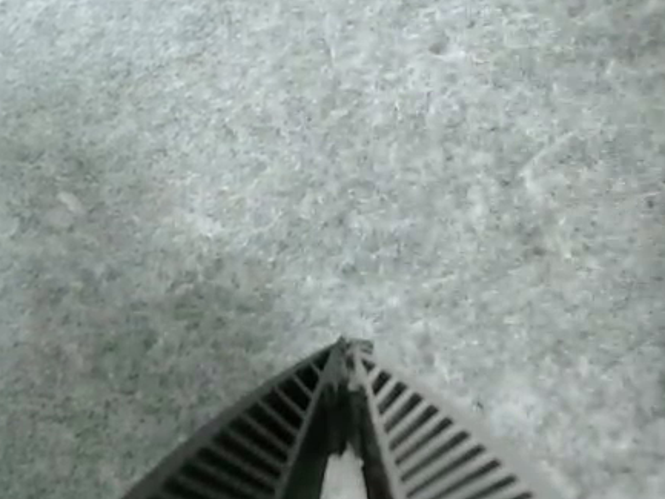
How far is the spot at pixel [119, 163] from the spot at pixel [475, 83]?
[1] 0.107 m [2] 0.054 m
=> 1
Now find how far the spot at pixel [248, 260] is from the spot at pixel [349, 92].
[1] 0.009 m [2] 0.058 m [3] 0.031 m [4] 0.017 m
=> 2
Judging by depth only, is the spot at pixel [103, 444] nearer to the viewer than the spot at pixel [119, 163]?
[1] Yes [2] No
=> 1
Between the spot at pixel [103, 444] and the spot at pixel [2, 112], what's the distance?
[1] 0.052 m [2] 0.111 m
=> 2
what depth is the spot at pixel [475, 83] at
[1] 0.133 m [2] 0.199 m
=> 2
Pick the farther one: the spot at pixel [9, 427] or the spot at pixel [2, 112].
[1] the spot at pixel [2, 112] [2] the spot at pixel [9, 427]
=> 1
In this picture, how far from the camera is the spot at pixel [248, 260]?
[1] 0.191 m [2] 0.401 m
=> 1
